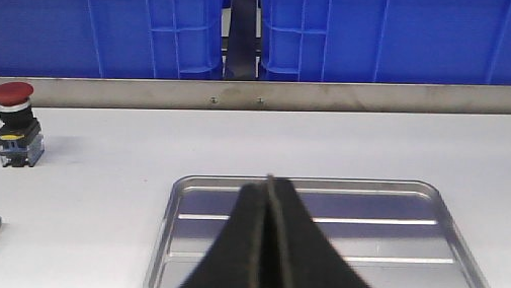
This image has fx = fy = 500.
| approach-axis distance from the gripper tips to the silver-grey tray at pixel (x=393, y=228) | 9.6 in |
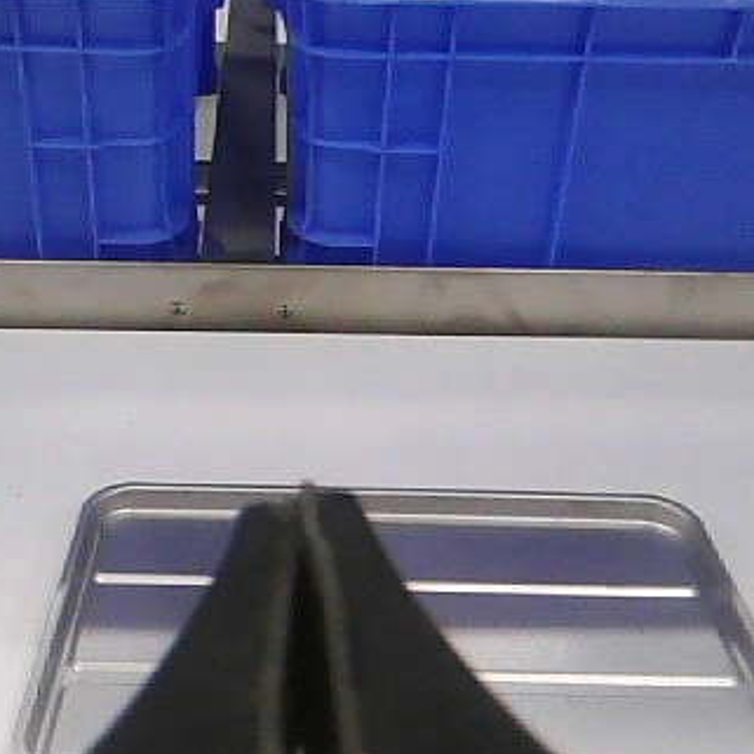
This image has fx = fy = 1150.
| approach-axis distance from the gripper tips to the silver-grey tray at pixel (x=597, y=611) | 9.5 in |
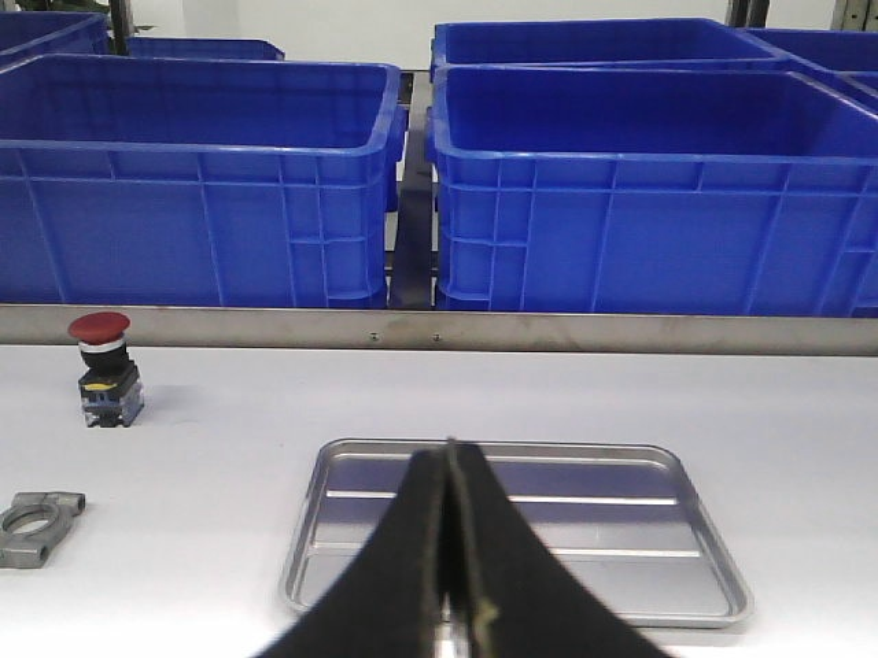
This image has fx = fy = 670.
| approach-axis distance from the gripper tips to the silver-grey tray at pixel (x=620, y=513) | 9.5 in |
